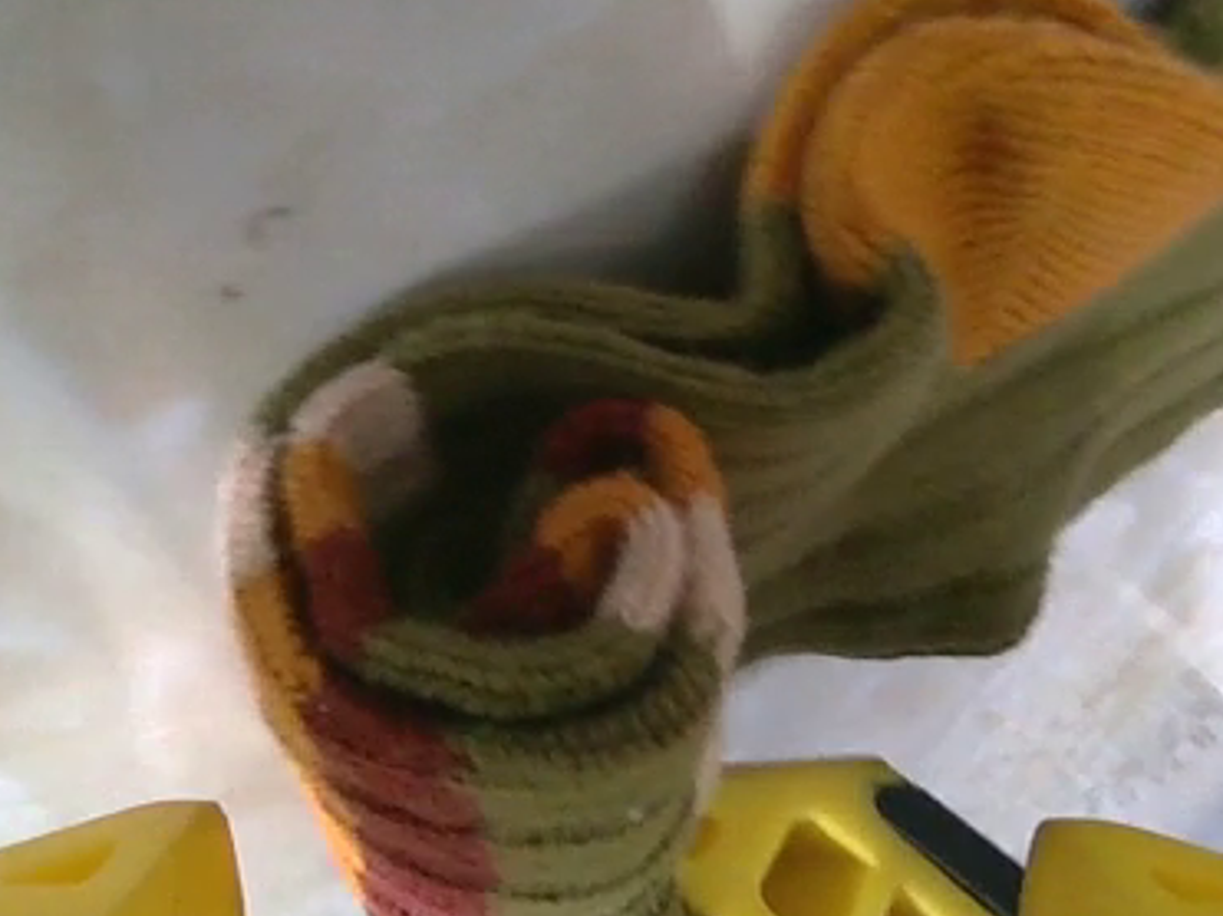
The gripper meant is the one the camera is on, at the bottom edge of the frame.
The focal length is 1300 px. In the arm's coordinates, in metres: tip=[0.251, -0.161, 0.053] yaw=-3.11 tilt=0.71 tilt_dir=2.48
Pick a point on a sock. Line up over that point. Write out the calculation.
Sock: at (1043, 229)
Spot straight below the gripper: (431, 573)
Offset right in the image ≈ 0.062 m
Offset up in the image ≈ 0.011 m
Image right, in the arm's axes = (cos(yaw), sin(yaw)) = (cos(-3.11), sin(-3.11)) = (-1.000, -0.032)
Image up, in the arm's axes = (-sin(yaw), cos(yaw)) = (0.032, -1.000)
Move = offset right · image right + offset up · image up = 0.062 · (-1.000, -0.032) + 0.011 · (0.032, -1.000) = (-0.062, -0.013) m
Goal = tip + move = (0.251, -0.161) + (-0.062, -0.013) = (0.189, -0.174) m
Length of the move = √((-0.062)² + (-0.013)²) = 0.063 m
Lined up to begin with (within 0.02 m)? 0.063 ≥ 0.02, so no
